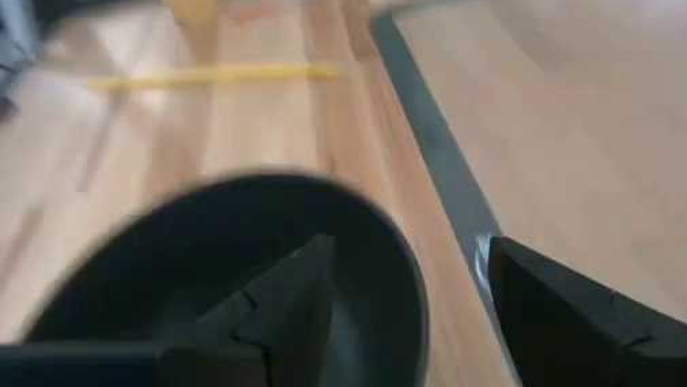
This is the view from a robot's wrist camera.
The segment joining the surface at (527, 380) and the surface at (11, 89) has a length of 0.590 m.
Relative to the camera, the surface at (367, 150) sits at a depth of 0.304 m.
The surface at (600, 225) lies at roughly 0.225 m from the camera.
